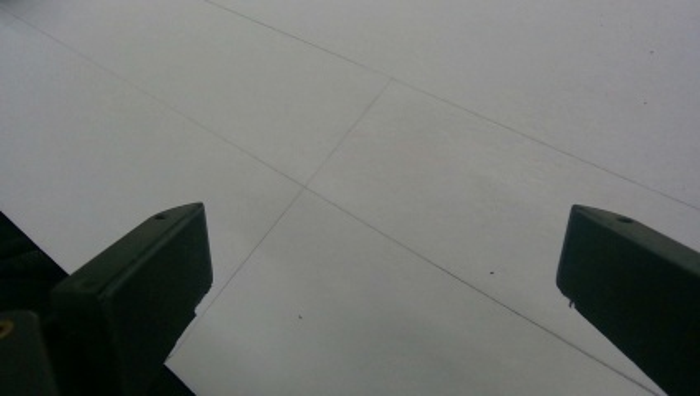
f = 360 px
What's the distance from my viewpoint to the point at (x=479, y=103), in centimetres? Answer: Somewhere near 21.6 centimetres.
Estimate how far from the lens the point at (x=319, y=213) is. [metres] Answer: Roughly 0.195 metres.
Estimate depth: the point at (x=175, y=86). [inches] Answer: About 9.7 inches.
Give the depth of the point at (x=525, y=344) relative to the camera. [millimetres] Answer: It's roughly 157 millimetres from the lens.
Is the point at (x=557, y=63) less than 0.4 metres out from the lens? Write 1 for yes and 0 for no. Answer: 1
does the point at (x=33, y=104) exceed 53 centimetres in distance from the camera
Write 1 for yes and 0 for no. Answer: 0
